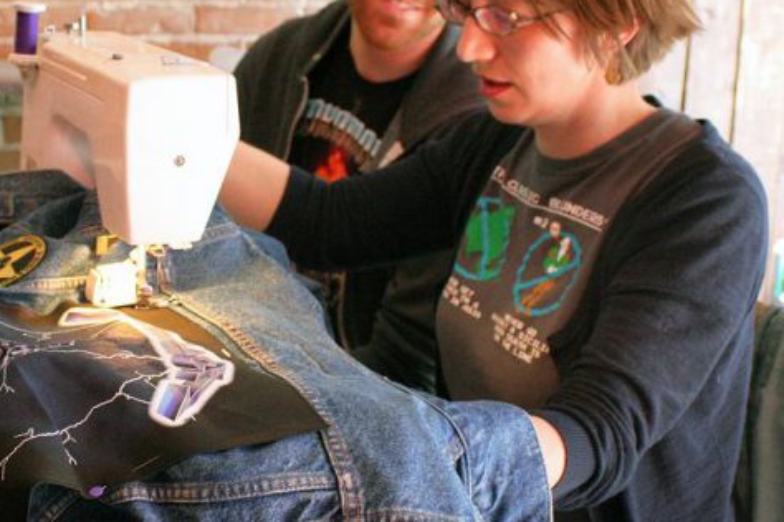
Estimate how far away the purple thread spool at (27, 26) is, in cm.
144.1
